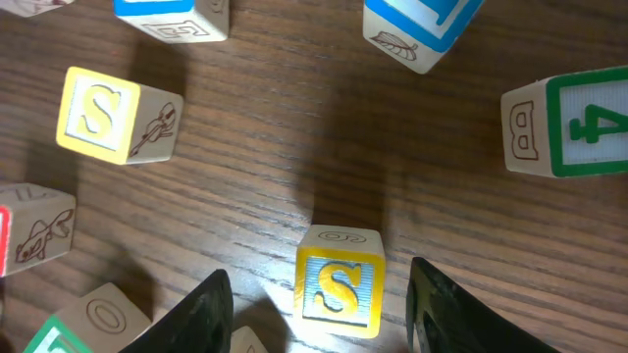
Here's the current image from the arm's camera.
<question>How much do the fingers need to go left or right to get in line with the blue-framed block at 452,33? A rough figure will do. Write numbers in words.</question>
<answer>Forty-three millimetres right.</answer>
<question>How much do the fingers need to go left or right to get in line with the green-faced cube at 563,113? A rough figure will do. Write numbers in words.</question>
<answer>Seventy-six millimetres right.</answer>
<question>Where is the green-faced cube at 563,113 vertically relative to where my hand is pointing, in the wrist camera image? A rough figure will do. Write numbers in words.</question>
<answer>Forty-nine millimetres up.</answer>
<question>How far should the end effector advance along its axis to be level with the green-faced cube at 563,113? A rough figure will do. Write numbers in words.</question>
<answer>Twenty-two millimetres.</answer>
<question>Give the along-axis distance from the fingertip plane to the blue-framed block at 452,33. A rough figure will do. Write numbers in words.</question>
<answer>Thirty-four millimetres.</answer>
